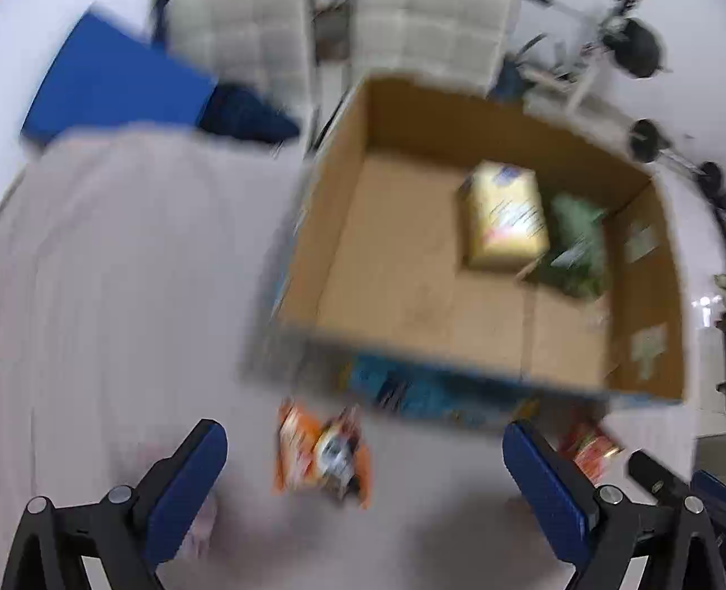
Looking at this photo, is the surface at 95,241 or the surface at 596,127 farther from where the picture was taken?
=> The surface at 596,127.
distance camera the surface at 231,124
Roughly is fine.
=> 70 centimetres.
What's the range from the camera to the surface at 501,398? Roughly is fine.
=> 27 centimetres.
Between the surface at 350,295 and the surface at 570,89, which is further from where the shot was taken?
=> The surface at 570,89.
How far does the camera sit from the surface at 546,327? Roughly is fine.
=> 30 centimetres.
Find the distance between the surface at 596,127 and the surface at 570,89. Roughly is fine.
=> 31 centimetres.
Roughly how far is the surface at 231,124 from the surface at 95,241 in the actual scene? Roughly is fine.
=> 50 centimetres.
